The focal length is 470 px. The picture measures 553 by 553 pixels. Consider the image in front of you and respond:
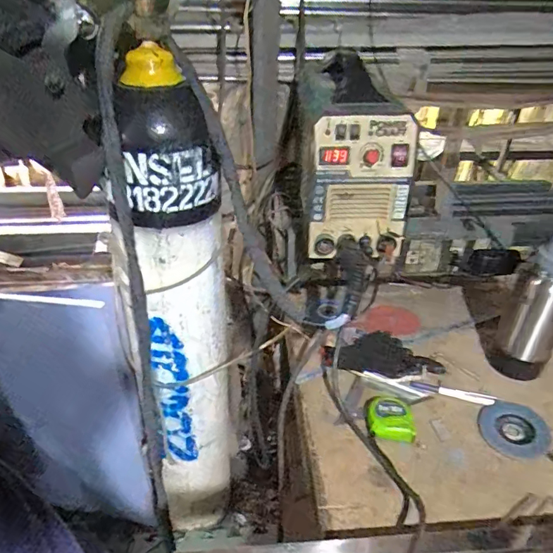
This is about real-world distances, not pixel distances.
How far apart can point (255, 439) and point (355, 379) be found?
83.6 cm

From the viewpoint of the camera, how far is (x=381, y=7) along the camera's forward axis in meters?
1.082

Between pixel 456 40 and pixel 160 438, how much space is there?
114.7cm

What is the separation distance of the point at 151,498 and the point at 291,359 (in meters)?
0.652

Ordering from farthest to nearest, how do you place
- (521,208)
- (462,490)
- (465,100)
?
1. (521,208)
2. (465,100)
3. (462,490)

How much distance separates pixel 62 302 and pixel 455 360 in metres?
0.809

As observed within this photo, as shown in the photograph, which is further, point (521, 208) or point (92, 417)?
point (521, 208)

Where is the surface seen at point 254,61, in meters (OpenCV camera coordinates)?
(-0.041, -0.401, 0.871)

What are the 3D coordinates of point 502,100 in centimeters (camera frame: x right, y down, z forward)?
(56.8, -44.2, 117.3)

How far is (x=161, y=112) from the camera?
0.727 metres

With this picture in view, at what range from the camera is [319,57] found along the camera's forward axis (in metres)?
0.899

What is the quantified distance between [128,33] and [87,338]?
2.222 ft

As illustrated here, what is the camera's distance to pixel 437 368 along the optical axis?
0.809 metres

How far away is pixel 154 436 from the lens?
1.146 m

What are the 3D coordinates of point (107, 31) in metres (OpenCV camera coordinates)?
(-0.252, -0.364, 0.696)

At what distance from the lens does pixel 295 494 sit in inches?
55.40

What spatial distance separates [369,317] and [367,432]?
0.299 metres

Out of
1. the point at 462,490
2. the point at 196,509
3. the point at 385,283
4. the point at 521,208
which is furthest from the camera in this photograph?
the point at 521,208

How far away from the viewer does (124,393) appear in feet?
3.743

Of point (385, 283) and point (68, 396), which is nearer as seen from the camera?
point (385, 283)

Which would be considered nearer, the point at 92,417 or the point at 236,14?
the point at 236,14

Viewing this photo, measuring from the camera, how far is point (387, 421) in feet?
2.278

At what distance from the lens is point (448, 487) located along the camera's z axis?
643 millimetres
